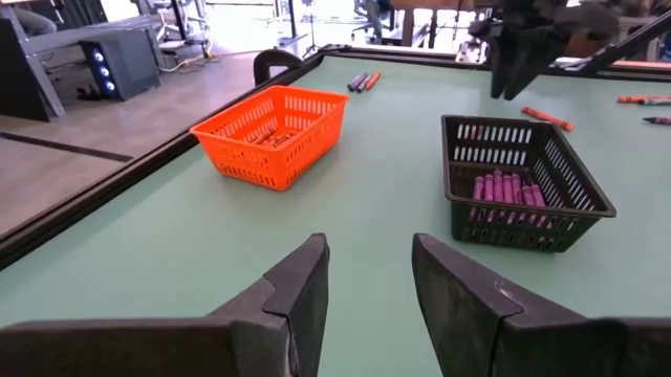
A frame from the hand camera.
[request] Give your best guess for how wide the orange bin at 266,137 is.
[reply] 17.2 cm
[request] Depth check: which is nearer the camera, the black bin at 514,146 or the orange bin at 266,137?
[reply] The black bin
